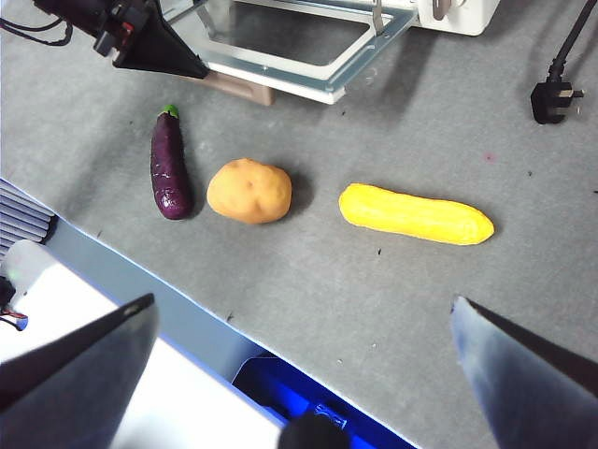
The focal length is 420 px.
Drawing a vertical line through the tan-orange potato, how many of the long yellow bumpy vegetable located at x=416, y=213 and the tan-orange potato lie strictly to its left in the picture: none or one?
none
Suppose a light puff of air blows the long yellow bumpy vegetable located at x=416, y=213 slightly toward the camera's left. Do the long yellow bumpy vegetable located at x=416, y=213 and the tan-orange potato end up closer together or further apart?
closer together
